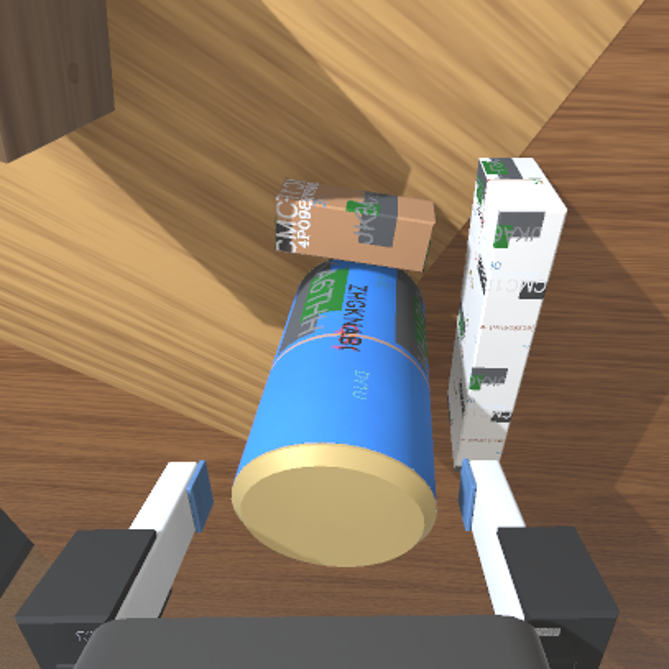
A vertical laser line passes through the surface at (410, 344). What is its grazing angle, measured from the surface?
0°
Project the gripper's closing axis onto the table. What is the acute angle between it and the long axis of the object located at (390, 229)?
7°
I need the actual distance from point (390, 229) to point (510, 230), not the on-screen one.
0.052 meters
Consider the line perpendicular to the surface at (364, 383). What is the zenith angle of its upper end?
90°
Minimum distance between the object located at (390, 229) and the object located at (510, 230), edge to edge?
0.017 meters
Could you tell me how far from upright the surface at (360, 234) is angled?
90°
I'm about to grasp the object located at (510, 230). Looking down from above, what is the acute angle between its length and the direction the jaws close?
89°
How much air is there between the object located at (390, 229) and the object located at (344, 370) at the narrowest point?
0.005 meters
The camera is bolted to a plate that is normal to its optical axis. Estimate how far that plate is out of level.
37°
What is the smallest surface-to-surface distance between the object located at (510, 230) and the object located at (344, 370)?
0.017 meters
